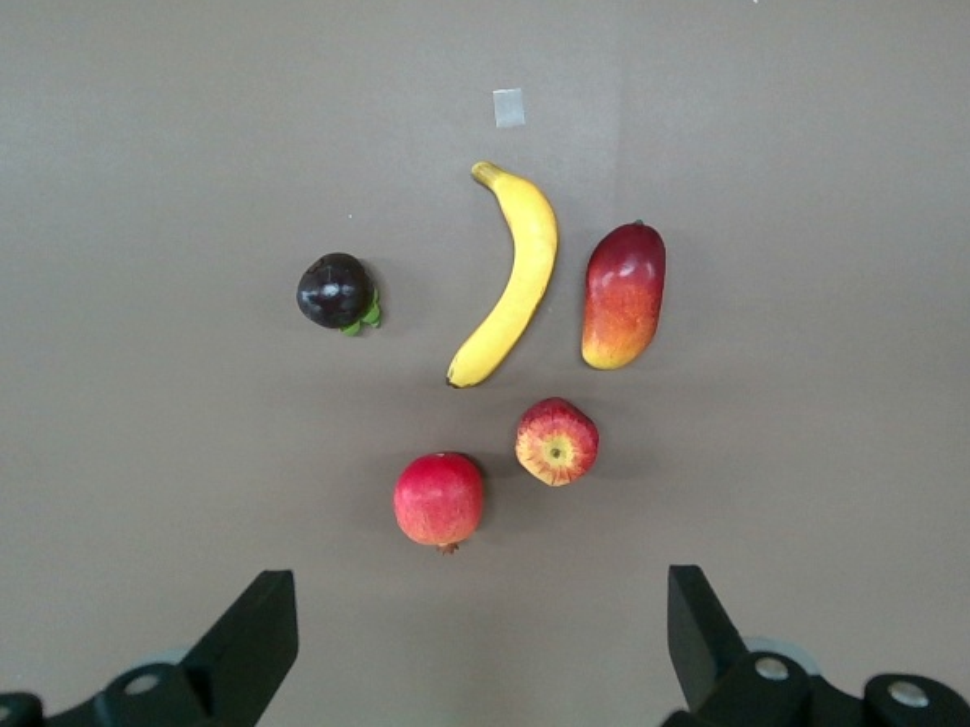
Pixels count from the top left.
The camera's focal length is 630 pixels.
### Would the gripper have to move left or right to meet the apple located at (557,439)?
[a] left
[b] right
b

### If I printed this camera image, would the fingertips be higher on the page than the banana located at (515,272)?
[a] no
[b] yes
a

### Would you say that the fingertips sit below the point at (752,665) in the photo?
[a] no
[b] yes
a

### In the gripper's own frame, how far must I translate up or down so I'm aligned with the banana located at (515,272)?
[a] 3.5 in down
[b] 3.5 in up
b

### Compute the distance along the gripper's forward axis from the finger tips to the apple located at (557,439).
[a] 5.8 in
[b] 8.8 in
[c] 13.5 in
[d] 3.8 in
c

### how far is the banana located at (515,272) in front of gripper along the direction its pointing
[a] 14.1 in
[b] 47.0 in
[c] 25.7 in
a

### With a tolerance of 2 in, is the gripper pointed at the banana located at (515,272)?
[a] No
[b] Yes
a

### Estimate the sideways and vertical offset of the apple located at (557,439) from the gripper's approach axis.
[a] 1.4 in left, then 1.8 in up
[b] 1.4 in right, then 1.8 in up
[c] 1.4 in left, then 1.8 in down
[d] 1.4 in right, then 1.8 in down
d

